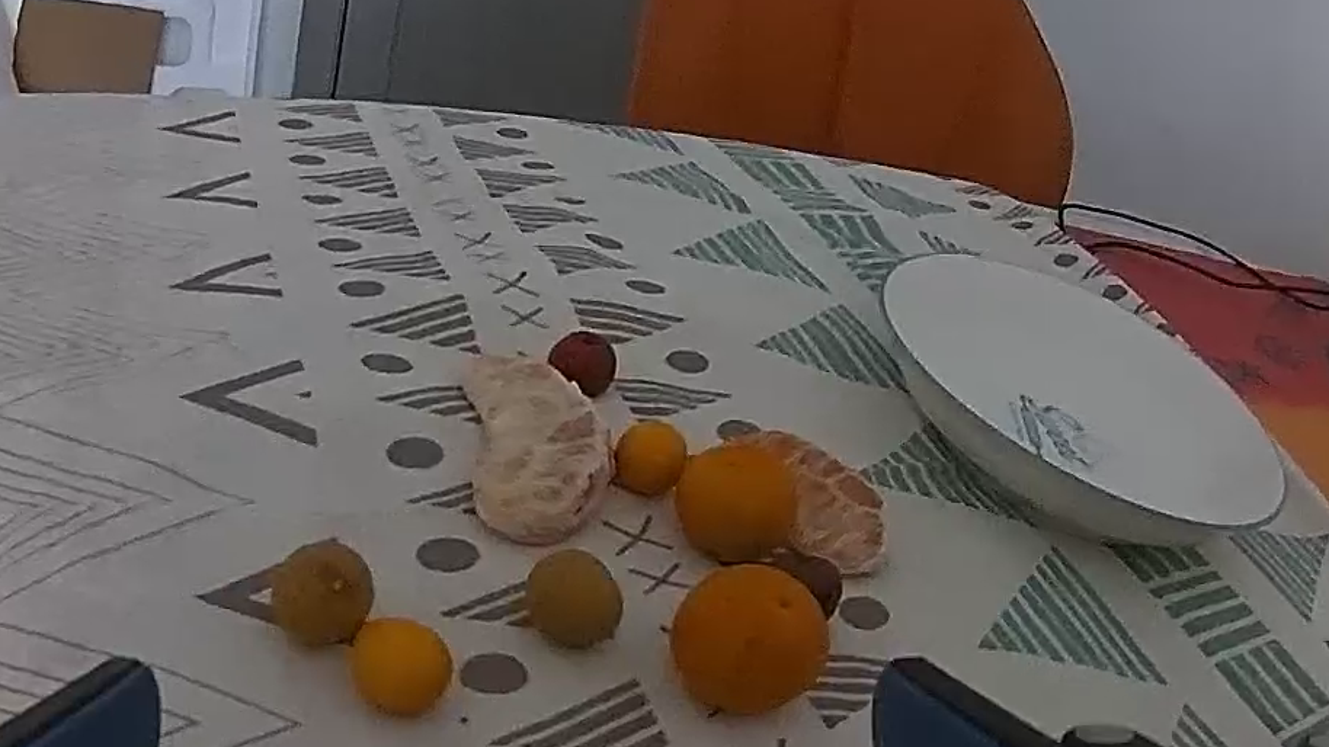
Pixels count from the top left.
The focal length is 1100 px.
true width of the small orange fruit near [746, 637]: 1.5 inches.
farther object (the white plate near [1053, 388] | the small orange fruit near [746, 637]): The white plate.
measured depth of the red fruit near [576, 355]: 14.9 inches.
